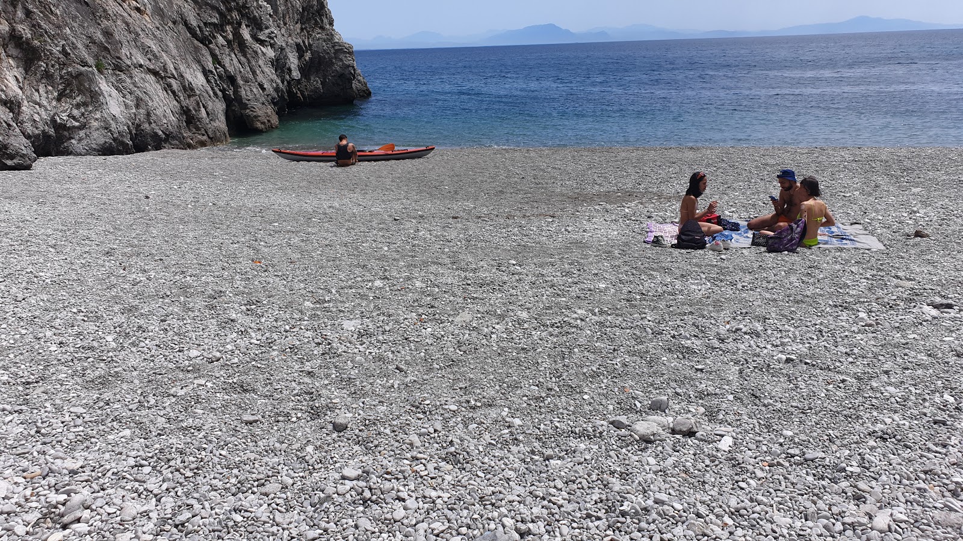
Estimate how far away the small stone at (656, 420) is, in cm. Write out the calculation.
Endpoints: (646, 416), (670, 428)
True span: about 26.1 cm
Span in pixels = sqrt((670 - 646)^2 + (428 - 416)^2) = 27 px
Focal length: about 620 px
Depth = focal length * true span / span in pixels = 620 * 26.1 / 27 = 599.3 cm
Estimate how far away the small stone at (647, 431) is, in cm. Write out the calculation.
Endpoints: (630, 429), (661, 430)
True span: about 29.3 cm
Span in pixels = sqrt((661 - 630)^2 + (430 - 429)^2) = 31 px
Depth = focal length * true span / span in pixels = 620 * 29.3 / 31 = 586.0 cm
